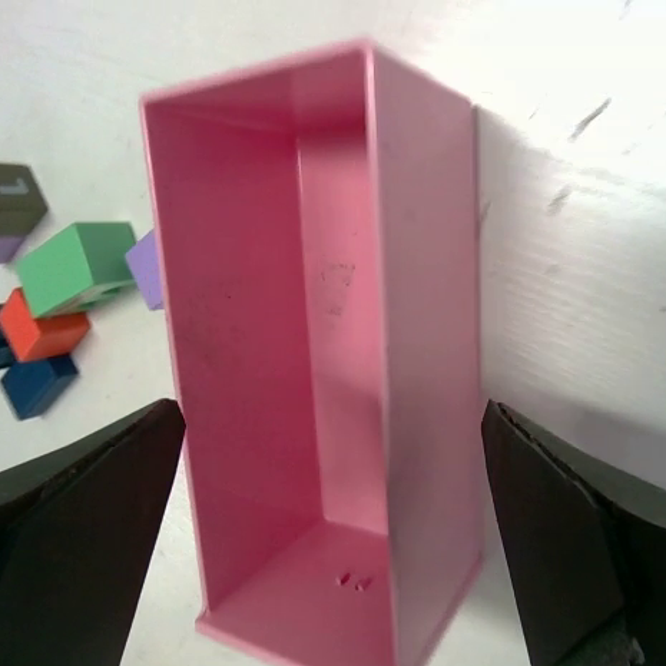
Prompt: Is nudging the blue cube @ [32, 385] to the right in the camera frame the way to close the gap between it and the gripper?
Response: Yes.

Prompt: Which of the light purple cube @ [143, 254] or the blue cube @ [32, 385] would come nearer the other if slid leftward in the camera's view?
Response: The light purple cube.

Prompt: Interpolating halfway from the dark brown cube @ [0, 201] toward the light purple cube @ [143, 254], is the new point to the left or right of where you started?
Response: Right.

